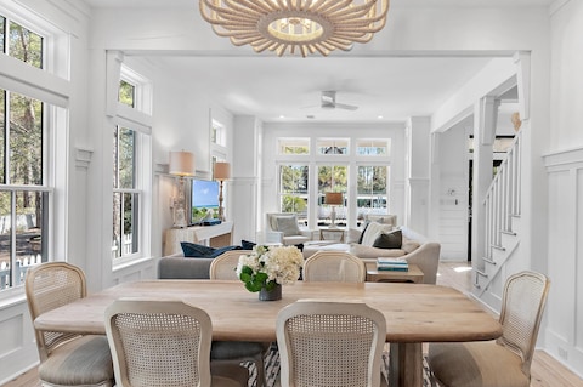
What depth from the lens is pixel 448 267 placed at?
7527 millimetres

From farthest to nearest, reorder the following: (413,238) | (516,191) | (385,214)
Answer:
(385,214) > (413,238) > (516,191)

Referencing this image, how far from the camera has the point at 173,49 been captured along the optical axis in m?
3.81

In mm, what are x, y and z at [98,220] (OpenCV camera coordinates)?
(-1722, 241, 3916)

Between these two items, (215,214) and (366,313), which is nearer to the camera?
(366,313)

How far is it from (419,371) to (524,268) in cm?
221

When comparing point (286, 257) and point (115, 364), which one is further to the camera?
point (286, 257)

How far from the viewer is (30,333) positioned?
3.38m

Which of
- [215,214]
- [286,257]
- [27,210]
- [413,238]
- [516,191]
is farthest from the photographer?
[215,214]

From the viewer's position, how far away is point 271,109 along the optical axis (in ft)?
26.6

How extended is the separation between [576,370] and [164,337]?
121 inches

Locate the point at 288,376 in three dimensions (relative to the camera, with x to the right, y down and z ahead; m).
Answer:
(-0.01, 0.72, 1.64)

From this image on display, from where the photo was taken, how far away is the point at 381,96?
6.71m

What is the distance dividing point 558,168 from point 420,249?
1.71 meters

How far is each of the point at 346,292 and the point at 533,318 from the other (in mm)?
988

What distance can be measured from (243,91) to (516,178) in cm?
438

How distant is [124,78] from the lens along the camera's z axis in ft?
16.2

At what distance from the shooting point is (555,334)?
10.9ft

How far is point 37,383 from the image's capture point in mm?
3091

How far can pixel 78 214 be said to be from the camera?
12.5 feet

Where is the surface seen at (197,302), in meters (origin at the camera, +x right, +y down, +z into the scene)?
(-0.50, 0.59, 2.28)

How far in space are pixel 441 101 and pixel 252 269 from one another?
18.9ft

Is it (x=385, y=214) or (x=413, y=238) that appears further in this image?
(x=385, y=214)
